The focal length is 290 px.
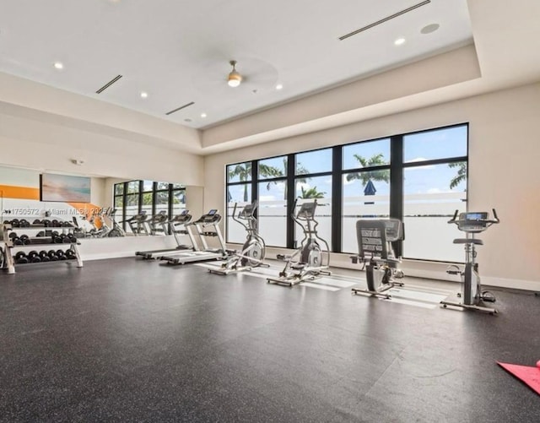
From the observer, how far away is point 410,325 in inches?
126

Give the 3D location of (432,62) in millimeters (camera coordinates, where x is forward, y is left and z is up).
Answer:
(5105, -2860, 2615)

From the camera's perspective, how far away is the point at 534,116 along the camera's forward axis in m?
4.84

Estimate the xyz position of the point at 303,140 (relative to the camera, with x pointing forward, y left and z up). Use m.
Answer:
(7.91, -0.91, 1.93)

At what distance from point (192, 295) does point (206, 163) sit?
7008 millimetres

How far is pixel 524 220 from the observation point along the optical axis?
487 centimetres

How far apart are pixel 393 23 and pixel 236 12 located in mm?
2250

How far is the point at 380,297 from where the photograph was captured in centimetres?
435

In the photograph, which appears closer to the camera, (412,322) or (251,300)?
(412,322)

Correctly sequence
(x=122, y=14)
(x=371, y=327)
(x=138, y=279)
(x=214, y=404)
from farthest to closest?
1. (x=138, y=279)
2. (x=122, y=14)
3. (x=371, y=327)
4. (x=214, y=404)

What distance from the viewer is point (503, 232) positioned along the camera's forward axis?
5039mm

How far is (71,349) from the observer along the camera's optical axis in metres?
2.50

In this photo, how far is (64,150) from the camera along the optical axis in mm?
7168

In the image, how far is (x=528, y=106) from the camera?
4895 mm

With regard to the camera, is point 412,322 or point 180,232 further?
point 180,232

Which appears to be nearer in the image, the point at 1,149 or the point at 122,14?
the point at 122,14

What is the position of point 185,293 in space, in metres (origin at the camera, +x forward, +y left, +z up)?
(4.46, 1.30, -1.26)

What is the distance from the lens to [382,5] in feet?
12.6

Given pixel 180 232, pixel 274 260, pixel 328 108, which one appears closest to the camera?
pixel 328 108

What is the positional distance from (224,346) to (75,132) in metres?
7.27

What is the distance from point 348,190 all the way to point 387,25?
3.63 m

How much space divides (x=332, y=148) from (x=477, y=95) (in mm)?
3071

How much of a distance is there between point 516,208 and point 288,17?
4843 millimetres
